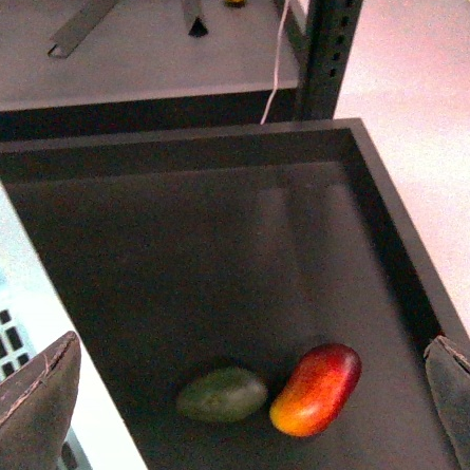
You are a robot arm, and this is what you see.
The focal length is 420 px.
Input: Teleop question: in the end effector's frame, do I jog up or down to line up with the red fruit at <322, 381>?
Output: Move down.
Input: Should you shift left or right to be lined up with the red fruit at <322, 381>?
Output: Right.
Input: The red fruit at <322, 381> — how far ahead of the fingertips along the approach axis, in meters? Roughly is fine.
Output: About 0.25 m, forward only.
